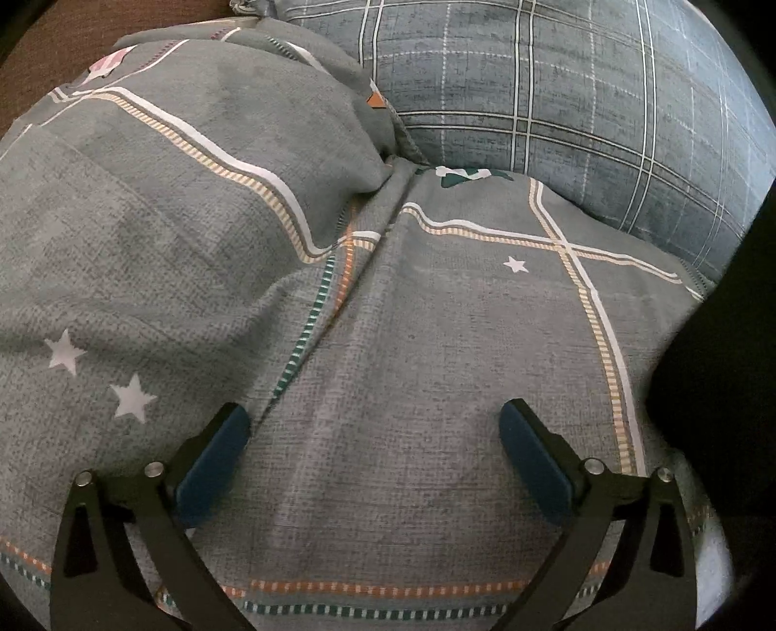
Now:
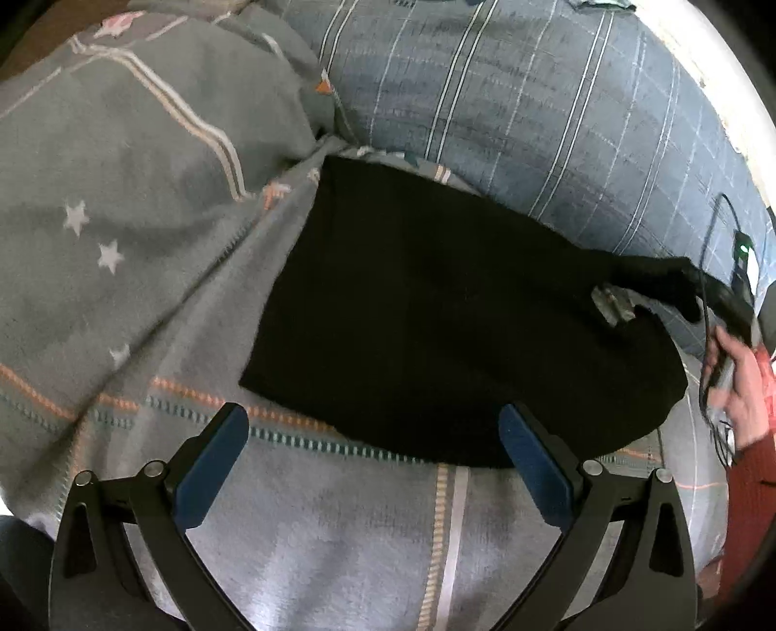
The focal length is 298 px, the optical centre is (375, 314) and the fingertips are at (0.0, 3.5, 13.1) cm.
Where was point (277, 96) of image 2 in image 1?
[327, 114]
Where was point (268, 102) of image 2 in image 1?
[317, 123]
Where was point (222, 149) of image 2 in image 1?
[273, 193]
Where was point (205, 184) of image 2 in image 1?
[256, 248]
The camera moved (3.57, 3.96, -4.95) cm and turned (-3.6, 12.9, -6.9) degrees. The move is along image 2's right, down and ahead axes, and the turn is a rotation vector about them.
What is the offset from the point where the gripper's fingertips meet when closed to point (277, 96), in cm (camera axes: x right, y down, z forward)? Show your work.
Same point in image 1: (327, 114)
Lens distortion: too large to triangulate
Depth: about 21.0 cm
Right of the camera: about -9.1 cm
Down from the camera: about -20.2 cm
From the fingertips = (right, down, depth) - fingertips = (-9.1, -20.2, 21.0) - (0.0, 3.5, 13.1) = (-9.1, -23.7, 7.9) cm
Would closing now pinch that exact spot? no
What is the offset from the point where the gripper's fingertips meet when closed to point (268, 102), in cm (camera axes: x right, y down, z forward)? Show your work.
Same point in image 1: (317, 123)
Lens distortion: too large to triangulate
Depth: about 20.3 cm
Right of the camera: about -9.5 cm
Down from the camera: about -18.9 cm
From the fingertips = (right, down, depth) - fingertips = (-9.5, -18.9, 20.3) - (0.0, 3.5, 13.1) = (-9.5, -22.4, 7.2) cm
Would closing now pinch that exact spot? no
